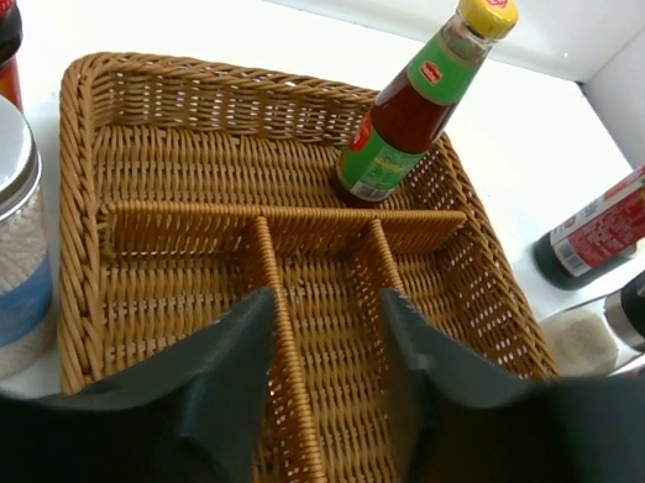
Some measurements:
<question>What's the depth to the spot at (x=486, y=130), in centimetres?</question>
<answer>57.1 centimetres.</answer>
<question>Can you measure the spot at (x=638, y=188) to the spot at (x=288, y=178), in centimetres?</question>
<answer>28.7 centimetres.</answer>
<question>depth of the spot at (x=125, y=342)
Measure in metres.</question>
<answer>0.275 metres.</answer>
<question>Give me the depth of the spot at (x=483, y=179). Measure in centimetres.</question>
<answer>51.4 centimetres.</answer>
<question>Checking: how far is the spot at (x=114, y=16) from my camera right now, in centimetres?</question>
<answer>42.2 centimetres.</answer>
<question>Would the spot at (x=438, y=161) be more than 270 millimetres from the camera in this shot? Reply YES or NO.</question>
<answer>YES.</answer>
